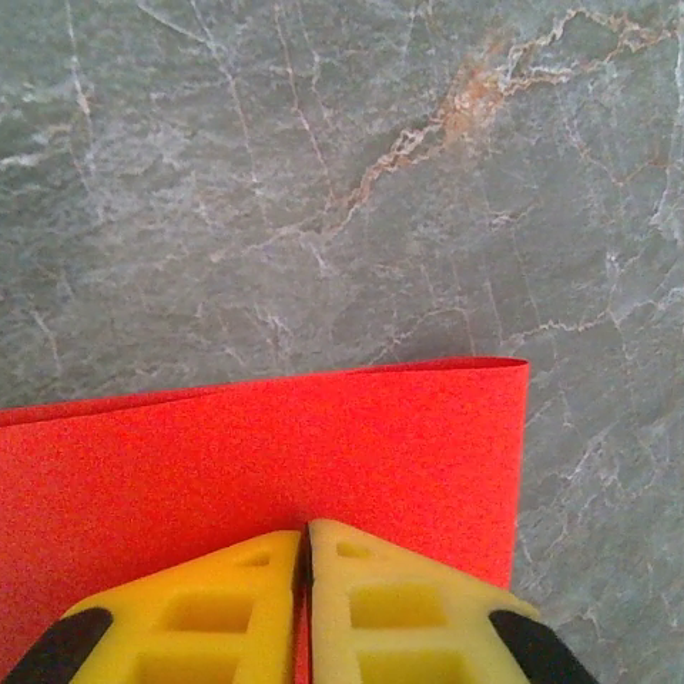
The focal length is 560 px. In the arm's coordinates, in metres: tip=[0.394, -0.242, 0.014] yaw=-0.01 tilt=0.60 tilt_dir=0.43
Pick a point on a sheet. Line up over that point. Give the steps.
Sheet: at (198, 456)
Going straight down, the gripper lands at: (297, 550)
Error right in the image ~ -0.017 m
Error up in the image ~ 0.022 m
Image right, in the arm's axes = (cos(yaw), sin(yaw)) = (cos(-0.01), sin(-0.01)) = (1.000, -0.010)
Image up, in the arm's axes = (-sin(yaw), cos(yaw)) = (0.010, 1.000)
Move = error right * image right + error up * image up = -0.017 * (1.000, -0.010) + 0.022 * (0.010, 1.000) = (-0.017, 0.022) m
Target = tip + move = (0.394, -0.242) + (-0.017, 0.022) = (0.377, -0.220) m
Distance to move = sqrt((-0.017)**2 + 0.022**2) = 0.028 m
Lined up before moving (within 0.02 m)? 0.028 >= 0.02, so no
